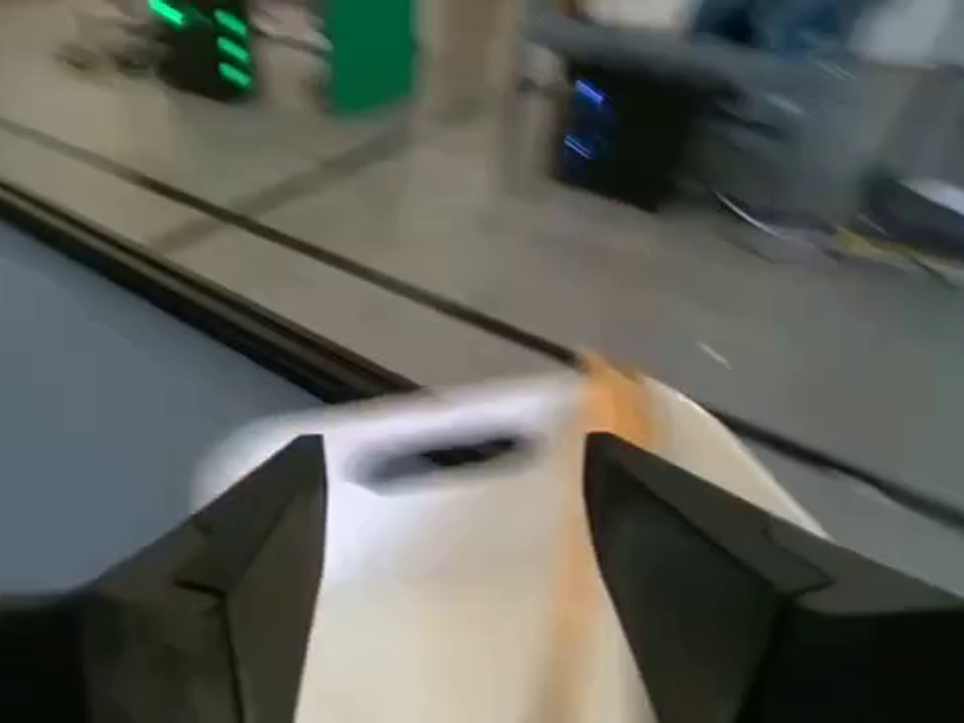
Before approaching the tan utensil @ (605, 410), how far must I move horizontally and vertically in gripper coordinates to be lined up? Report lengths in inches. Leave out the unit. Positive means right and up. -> [+2.2, -1.1]
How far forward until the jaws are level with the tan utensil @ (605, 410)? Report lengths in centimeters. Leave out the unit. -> 8.2
